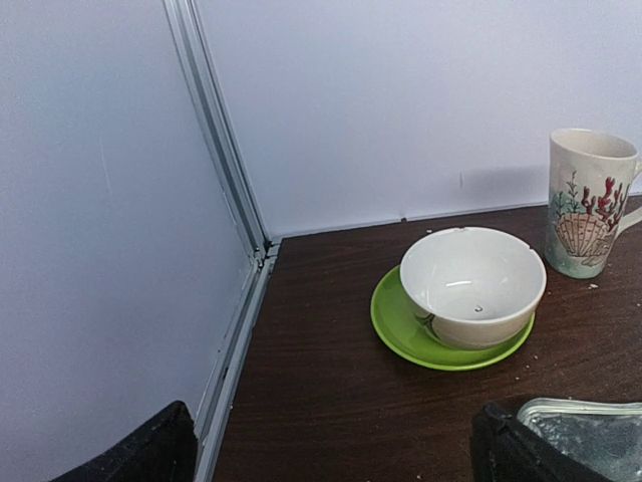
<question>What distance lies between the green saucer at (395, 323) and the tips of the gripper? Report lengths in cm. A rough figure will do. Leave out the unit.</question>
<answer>20</answer>
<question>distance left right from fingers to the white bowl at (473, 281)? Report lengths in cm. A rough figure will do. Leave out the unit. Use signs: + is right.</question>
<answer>13</answer>
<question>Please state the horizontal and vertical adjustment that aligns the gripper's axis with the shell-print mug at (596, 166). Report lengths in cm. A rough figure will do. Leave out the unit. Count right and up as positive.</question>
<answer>(23, 6)</answer>
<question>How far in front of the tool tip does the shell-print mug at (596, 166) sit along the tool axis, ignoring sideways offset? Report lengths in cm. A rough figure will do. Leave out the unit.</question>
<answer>17</answer>
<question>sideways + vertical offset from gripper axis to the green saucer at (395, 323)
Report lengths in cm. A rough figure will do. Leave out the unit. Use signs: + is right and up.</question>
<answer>(6, -9)</answer>
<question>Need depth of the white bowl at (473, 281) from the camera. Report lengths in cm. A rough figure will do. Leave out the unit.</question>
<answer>29</answer>
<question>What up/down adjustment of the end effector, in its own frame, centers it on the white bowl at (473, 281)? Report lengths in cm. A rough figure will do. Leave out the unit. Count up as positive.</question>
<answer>-6</answer>
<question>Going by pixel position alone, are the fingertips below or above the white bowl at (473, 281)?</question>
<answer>below</answer>
